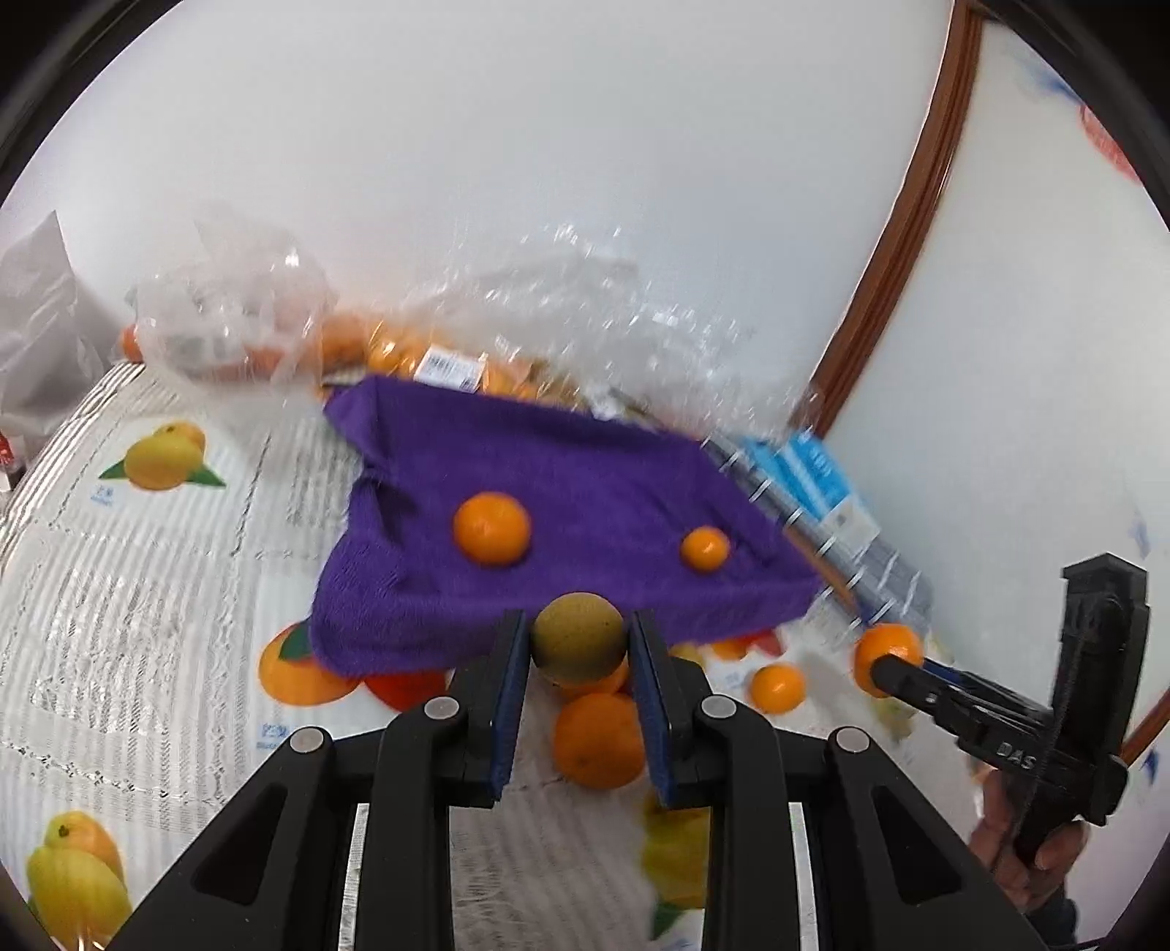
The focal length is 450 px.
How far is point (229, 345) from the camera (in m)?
0.21
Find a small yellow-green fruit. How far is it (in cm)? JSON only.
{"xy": [578, 635], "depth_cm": 11.5}
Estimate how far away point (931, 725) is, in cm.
28.0
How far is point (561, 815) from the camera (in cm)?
14.8
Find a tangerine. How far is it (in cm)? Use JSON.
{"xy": [493, 526], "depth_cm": 22.8}
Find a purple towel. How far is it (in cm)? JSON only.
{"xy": [611, 497], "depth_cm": 35.8}
